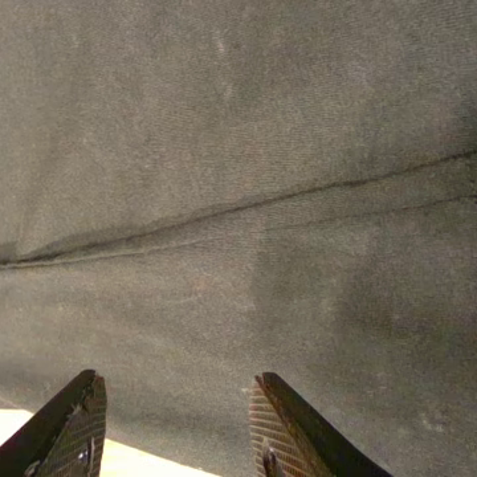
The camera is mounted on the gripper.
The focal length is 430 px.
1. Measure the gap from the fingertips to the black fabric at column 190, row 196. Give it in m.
0.078 m
